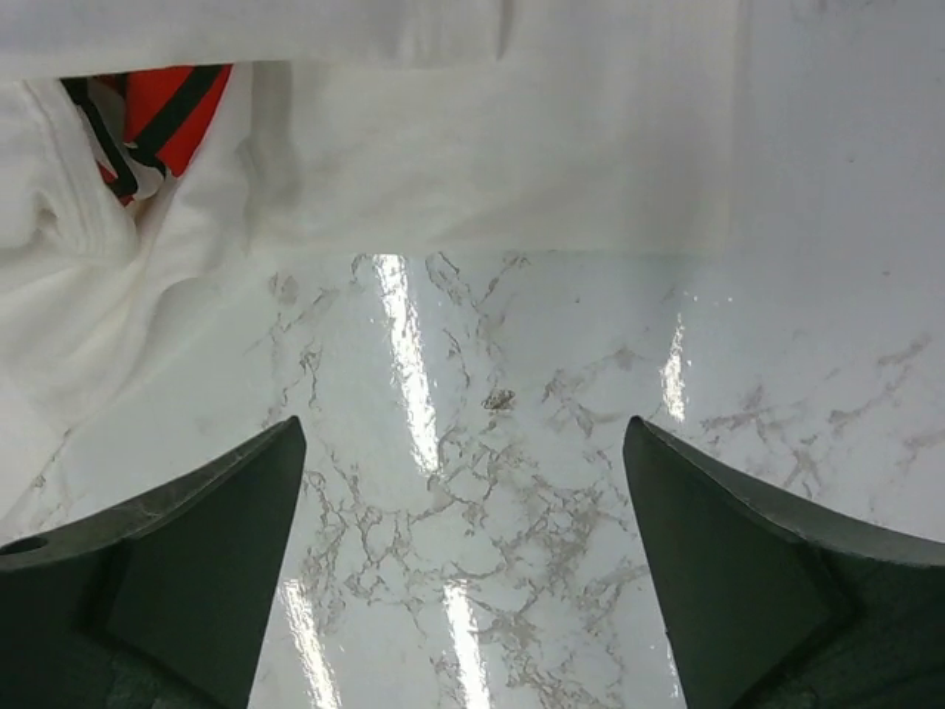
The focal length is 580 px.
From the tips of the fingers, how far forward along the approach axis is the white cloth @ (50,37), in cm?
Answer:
approximately 7.8 cm
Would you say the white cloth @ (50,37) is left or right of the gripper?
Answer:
left
